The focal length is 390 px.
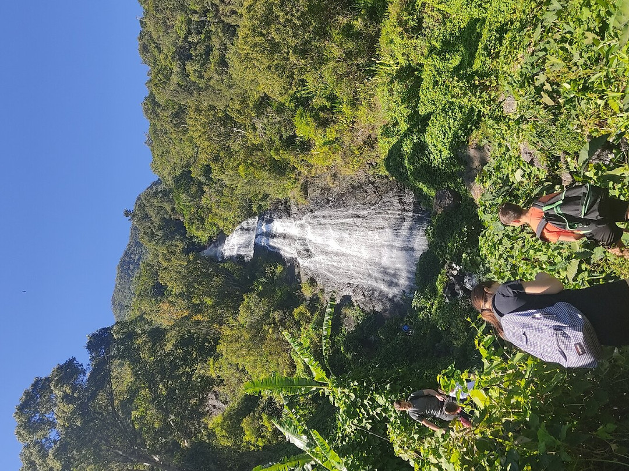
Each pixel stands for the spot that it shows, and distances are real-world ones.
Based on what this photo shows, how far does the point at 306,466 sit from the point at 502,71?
8754 millimetres

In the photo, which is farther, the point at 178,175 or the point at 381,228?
the point at 178,175

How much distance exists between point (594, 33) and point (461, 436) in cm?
516

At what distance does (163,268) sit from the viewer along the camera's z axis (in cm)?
2786

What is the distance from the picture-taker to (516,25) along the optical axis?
745cm

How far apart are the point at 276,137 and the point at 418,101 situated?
8.13 metres

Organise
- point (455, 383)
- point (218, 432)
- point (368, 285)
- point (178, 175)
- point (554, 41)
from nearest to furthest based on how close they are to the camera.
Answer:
point (455, 383)
point (554, 41)
point (368, 285)
point (218, 432)
point (178, 175)

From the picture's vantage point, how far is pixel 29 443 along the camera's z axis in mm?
19406

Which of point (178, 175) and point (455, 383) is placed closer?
point (455, 383)

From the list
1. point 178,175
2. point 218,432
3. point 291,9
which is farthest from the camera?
point 178,175

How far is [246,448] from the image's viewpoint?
1784cm

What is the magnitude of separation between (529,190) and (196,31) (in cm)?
2475

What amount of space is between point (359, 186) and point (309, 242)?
15.6 ft

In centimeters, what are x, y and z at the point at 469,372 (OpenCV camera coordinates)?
(325, 287, 820)

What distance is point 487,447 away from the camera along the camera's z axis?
3.74 meters

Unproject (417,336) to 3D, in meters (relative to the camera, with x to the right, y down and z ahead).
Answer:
(3.12, 3.05, 11.87)

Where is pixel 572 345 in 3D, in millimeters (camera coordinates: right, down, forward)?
(2392, 1022, 3625)

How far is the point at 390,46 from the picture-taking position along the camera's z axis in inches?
464

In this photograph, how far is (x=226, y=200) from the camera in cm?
2531

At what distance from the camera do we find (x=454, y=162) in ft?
33.7

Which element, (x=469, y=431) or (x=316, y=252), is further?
(x=316, y=252)

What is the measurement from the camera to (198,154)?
23406 mm

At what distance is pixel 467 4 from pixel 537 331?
8.68 m
